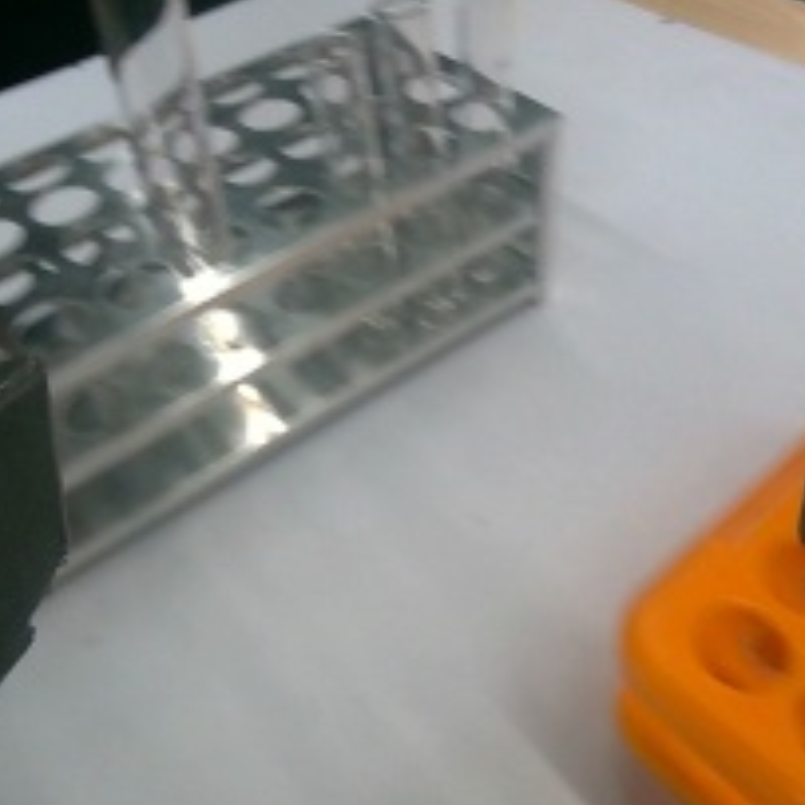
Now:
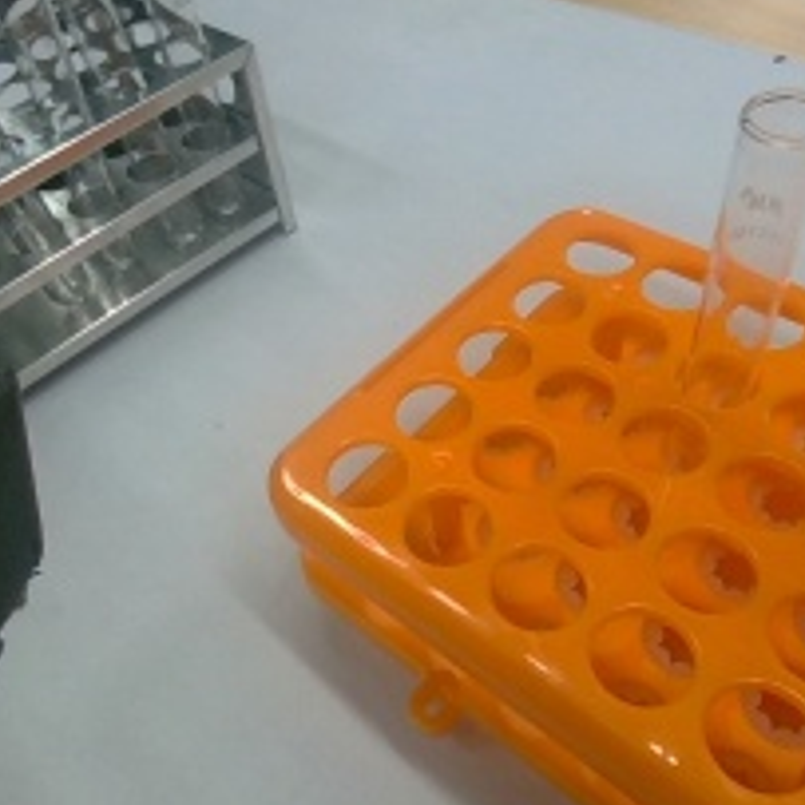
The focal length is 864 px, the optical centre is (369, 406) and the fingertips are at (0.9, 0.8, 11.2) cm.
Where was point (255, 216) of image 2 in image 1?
[513, 287]
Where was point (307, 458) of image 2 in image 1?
[670, 615]
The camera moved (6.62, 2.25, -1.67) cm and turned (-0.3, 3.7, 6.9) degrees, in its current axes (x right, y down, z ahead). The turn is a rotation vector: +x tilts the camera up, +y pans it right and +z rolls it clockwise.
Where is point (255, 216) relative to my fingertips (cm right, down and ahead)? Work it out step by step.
Same point in image 1: (513, 287)
Lens distortion: small
Corrected for the turn = (513, 287) rotated by (0.3, -3.7, -6.9) degrees = (441, 270)
Parallax in x = 441 - 255 = 186 px
Pixels from centre = 441 - 369 = 72 px
Depth = (focal length * move right - pixels from centre * move ahead) / parallax = (864 * 6.62 - 72 * (-1.67)) / 186 = (5719.68 - (-120.24)) / 186 = 5839.92 / 186 = 31.4 cm
Right of the camera = (x - centre x) * depth / focal length = (255 - 369) * 31.4 / 864 = -4.1 cm
Down from the camera = (y - centre y) * depth / focal length = (216 - 406) * 31.4 / 864 = -6.9 cm
Offset = (right, down, depth) - fingertips = (-4.1, -6.9, 31.4) - (0.9, 0.8, 11.2) = (-5.0, -7.7, 20.2) cm
Would closing now pinch that exact spot? no
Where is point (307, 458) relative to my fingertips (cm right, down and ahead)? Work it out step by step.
Same point in image 1: (670, 615)
Lens distortion: small
Corrected for the turn = (670, 615) rotated by (0.3, -3.7, -6.9) degrees = (630, 572)
Parallax in x = 630 - 307 = 323 px
Pixels from centre = 630 - 369 = 261 px
Depth = (focal length * move right - pixels from centre * move ahead) / parallax = (864 * 6.62 - 261 * (-1.67)) / 323 = (5719.68 - (-435.87)) / 323 = 6155.55 / 323 = 19.1 cm
Right of the camera = (x - centre x) * depth / focal length = (307 - 369) * 19.1 / 864 = -1.4 cm
Down from the camera = (y - centre y) * depth / focal length = (458 - 406) * 19.1 / 864 = 1.1 cm
Offset = (right, down, depth) - fingertips = (-1.4, 1.1, 19.1) - (0.9, 0.8, 11.2) = (-2.3, 0.3, 7.9) cm
Would closing now pinch that exact spot? no
